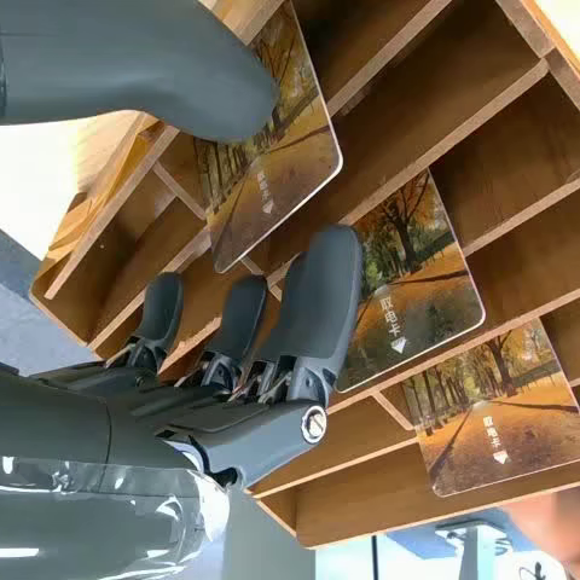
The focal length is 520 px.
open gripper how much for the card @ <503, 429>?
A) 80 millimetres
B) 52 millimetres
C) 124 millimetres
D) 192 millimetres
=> B
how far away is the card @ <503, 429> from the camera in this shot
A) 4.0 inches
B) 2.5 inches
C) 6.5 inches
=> C
